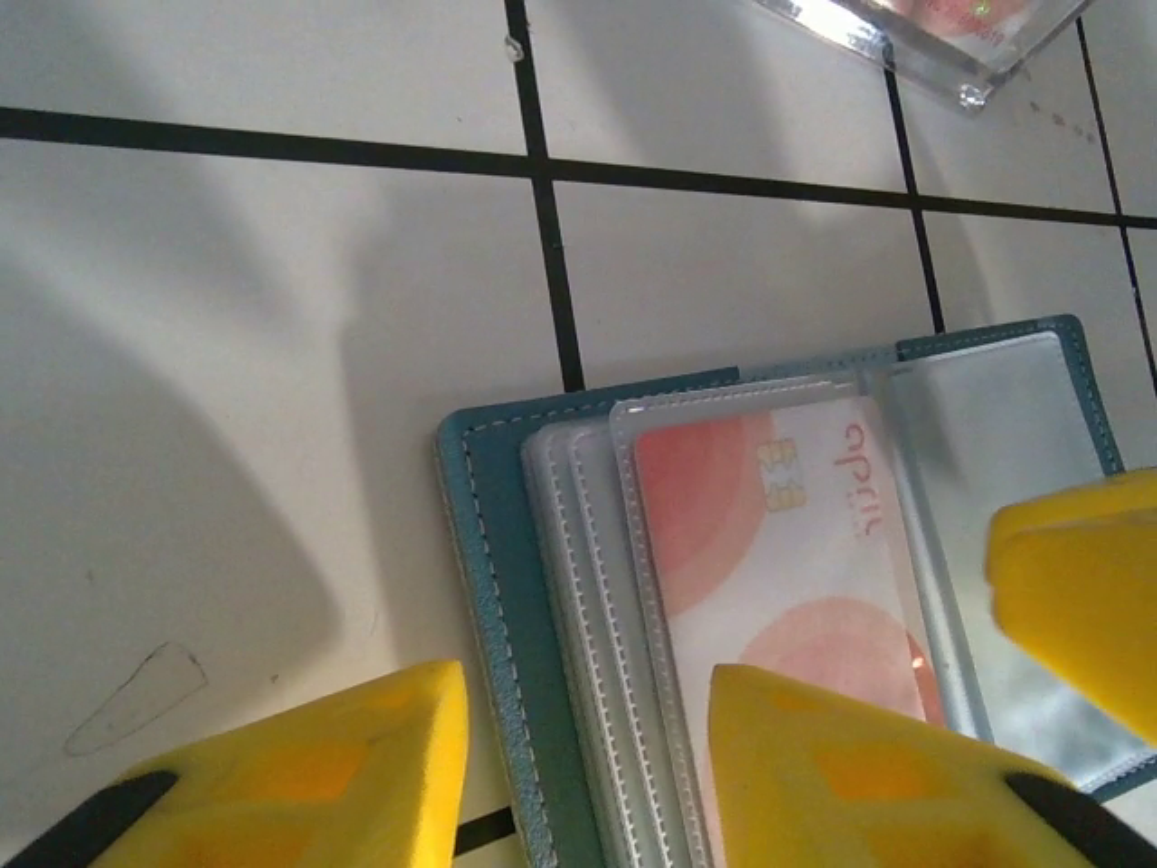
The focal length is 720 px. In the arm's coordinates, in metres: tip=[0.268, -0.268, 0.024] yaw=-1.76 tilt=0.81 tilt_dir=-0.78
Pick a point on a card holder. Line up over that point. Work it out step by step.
Card holder: pixel (481, 543)
Spot straight below the gripper: (555, 689)
Error right in the image ≈ -0.011 m
Error up in the image ≈ 0.020 m
Image right, in the arm's axes = (cos(yaw), sin(yaw)) = (cos(-1.76), sin(-1.76)) = (-0.188, -0.982)
Image up, in the arm's axes = (-sin(yaw), cos(yaw)) = (0.982, -0.188)
Move = error right × image right + error up × image up = -0.011 × (-0.188, -0.982) + 0.020 × (0.982, -0.188) = (0.022, 0.007) m
Goal = tip + move = (0.268, -0.268) + (0.022, 0.007) = (0.290, -0.261) m
Distance to move = √(0.022² + 0.007²) = 0.023 m
Lined up before moving (within 0.02 m)? 0.023 ≥ 0.02, so no
